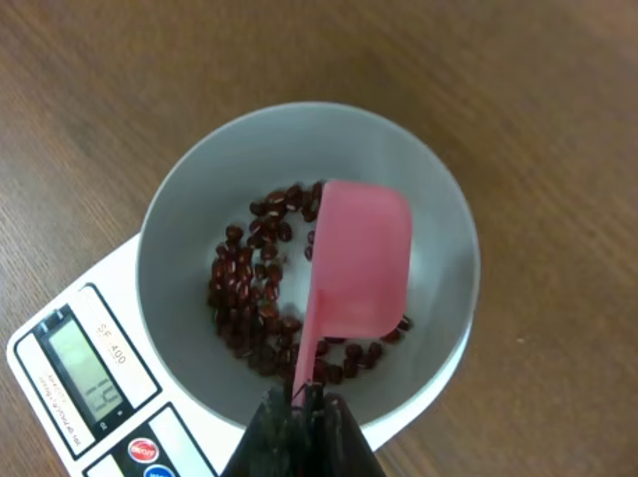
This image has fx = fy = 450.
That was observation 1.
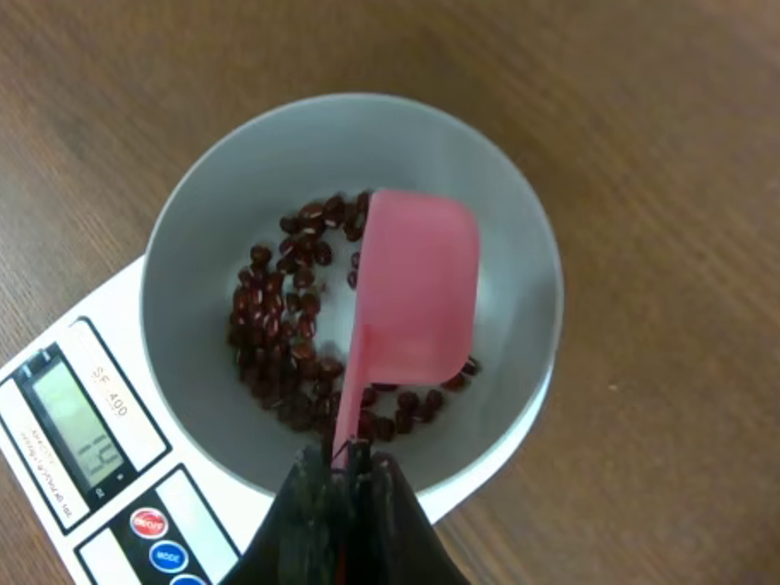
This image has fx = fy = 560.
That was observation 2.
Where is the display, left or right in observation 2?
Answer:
left
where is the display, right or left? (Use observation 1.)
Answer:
left
